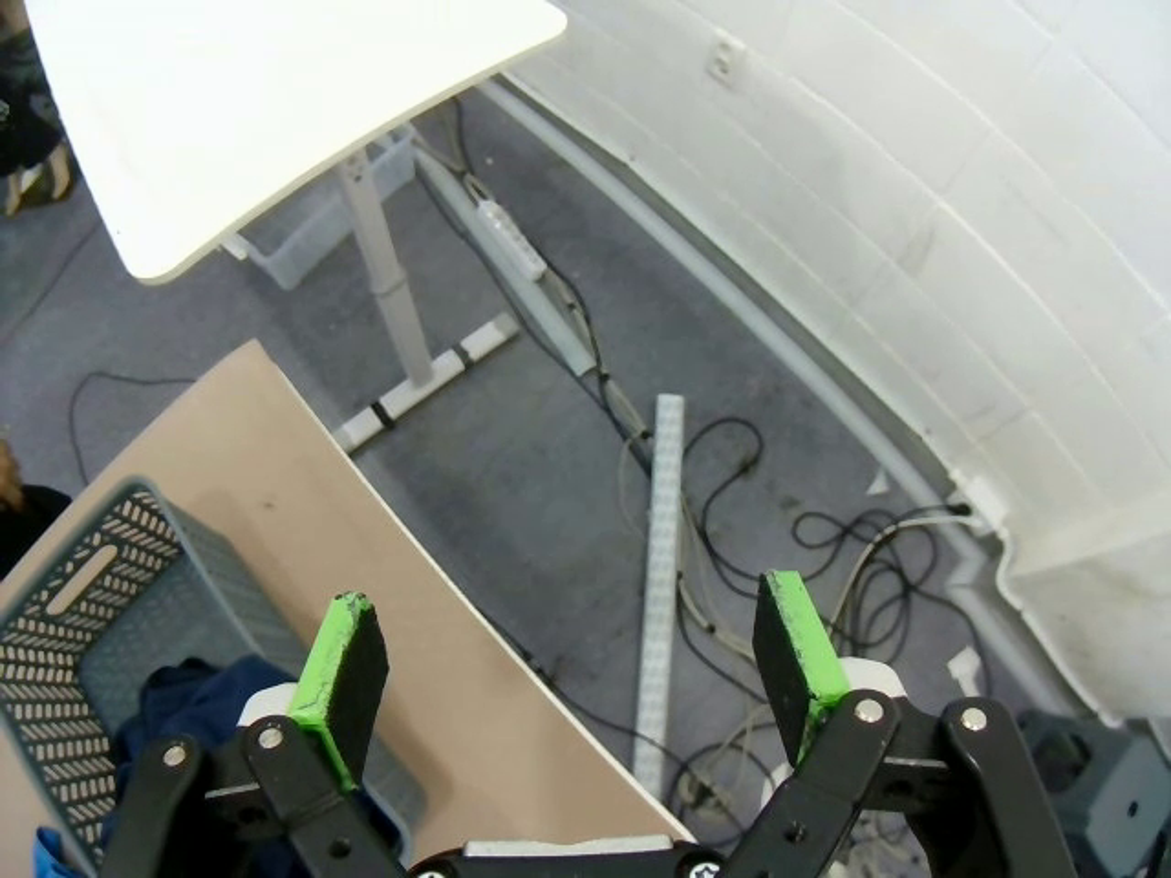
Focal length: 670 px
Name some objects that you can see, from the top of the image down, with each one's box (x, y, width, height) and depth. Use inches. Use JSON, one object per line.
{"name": "white table", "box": [27, 0, 538, 450], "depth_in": 24.5}
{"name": "white wall socket", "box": [706, 29, 41, 59], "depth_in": 44.2}
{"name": "black cable", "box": [448, 97, 202, 377], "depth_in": 59.7}
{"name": "gray plastic crate", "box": [234, 134, 181, 157], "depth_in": 55.7}
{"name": "white power strip", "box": [476, 199, 71, 83], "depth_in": 62.7}
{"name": "black cable", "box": [684, 415, 81, 185], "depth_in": 58.4}
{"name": "white wall socket", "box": [948, 476, 60, 62], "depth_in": 53.0}
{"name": "gray plastic basket", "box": [0, 479, 424, 392], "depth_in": 17.9}
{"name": "black cable", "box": [790, 505, 204, 190], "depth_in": 54.4}
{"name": "dark blue cloth", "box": [102, 657, 207, 221], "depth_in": 12.2}

